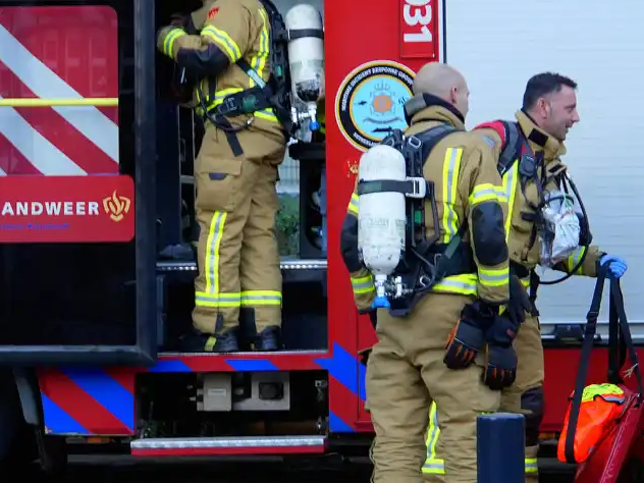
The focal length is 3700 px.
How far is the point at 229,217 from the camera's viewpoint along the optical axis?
1657cm

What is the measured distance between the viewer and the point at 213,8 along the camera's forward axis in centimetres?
1678

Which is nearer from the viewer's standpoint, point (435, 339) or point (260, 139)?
point (435, 339)

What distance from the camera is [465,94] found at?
1383cm

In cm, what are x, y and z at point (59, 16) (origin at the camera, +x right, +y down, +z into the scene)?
(-115, -98, 1619)

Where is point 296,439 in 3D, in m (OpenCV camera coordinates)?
(-0.11, 0.85, 15.89)

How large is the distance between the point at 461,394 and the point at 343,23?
360cm

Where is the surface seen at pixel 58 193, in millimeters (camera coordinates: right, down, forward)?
(-1148, -211, 16148)

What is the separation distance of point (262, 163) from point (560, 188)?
5.99 ft

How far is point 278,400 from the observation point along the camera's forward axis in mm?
16660

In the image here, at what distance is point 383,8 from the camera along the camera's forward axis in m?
16.2

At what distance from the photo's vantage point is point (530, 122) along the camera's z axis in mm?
15329

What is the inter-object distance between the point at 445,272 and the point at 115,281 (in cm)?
335

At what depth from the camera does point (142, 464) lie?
21.0 m

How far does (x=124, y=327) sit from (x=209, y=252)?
659 mm

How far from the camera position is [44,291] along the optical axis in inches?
637

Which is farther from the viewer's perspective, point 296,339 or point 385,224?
point 296,339

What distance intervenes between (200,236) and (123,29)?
115 centimetres

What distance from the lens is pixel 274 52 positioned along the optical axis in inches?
671

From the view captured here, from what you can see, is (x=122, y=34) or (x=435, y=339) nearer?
(x=435, y=339)

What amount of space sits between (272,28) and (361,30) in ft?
3.03
